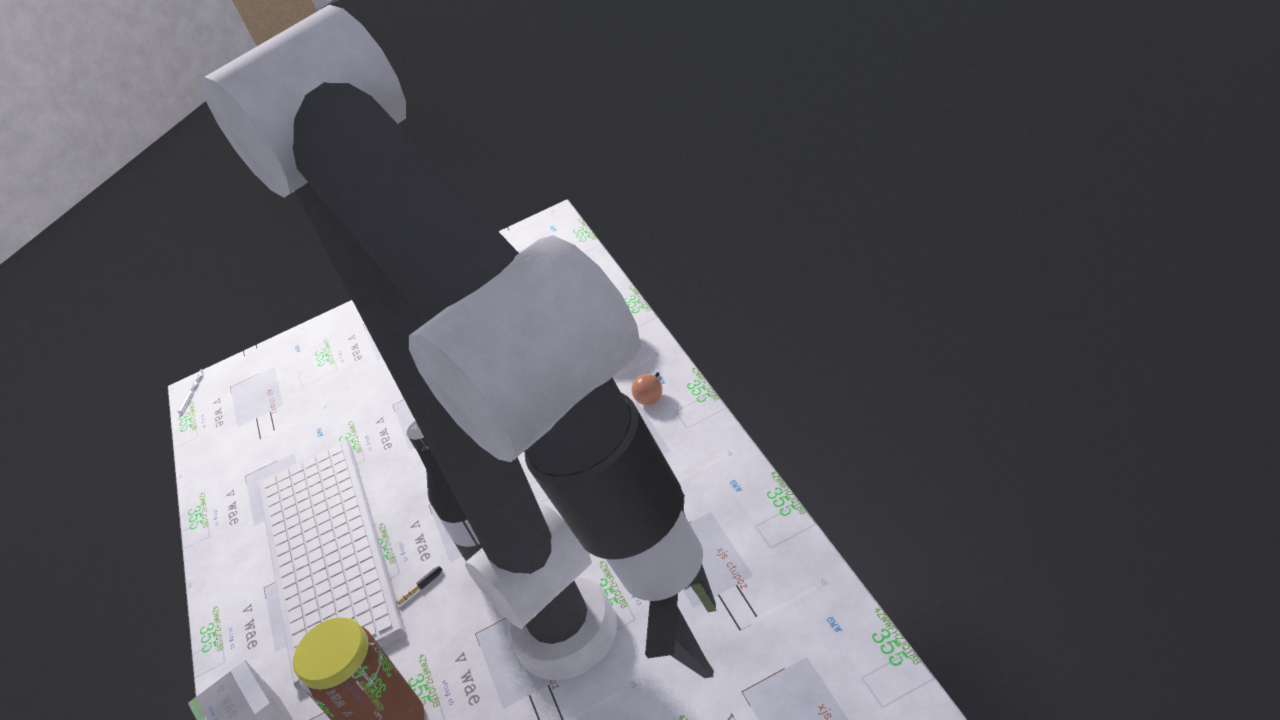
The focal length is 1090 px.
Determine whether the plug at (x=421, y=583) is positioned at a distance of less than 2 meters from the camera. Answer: Yes
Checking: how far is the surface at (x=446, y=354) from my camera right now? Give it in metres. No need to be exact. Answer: 0.5 meters
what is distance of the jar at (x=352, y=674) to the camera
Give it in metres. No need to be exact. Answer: 1.0 meters
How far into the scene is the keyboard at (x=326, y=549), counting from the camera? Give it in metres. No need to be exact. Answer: 1.3 meters
